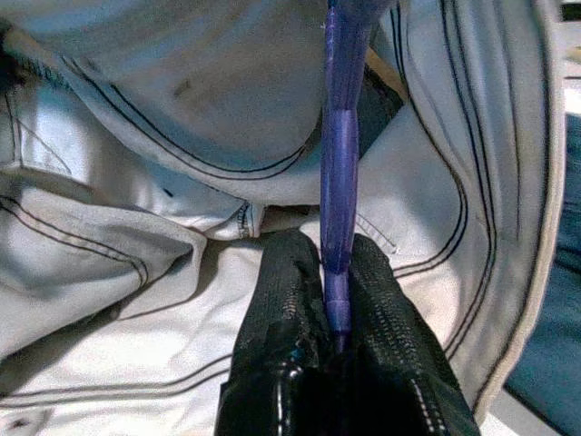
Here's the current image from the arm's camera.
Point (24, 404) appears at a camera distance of 19.1 centimeters.
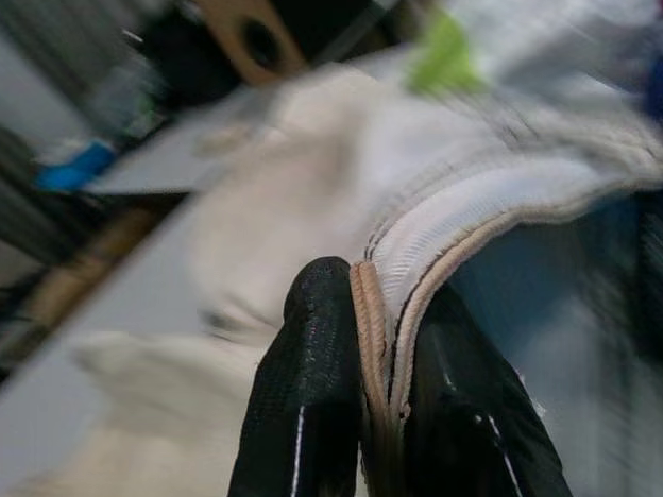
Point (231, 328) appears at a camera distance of 27.5 centimeters.
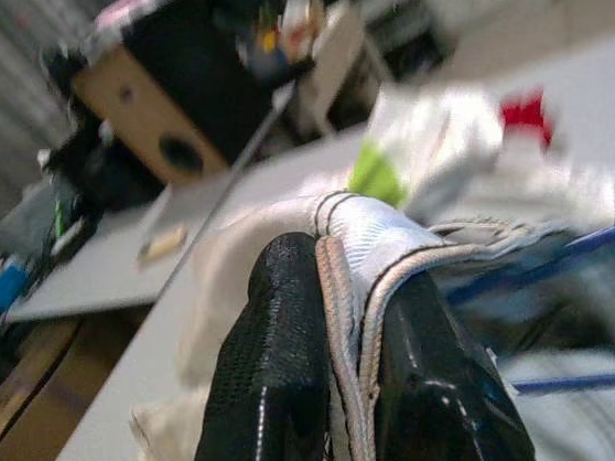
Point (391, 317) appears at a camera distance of 6.5 centimeters.
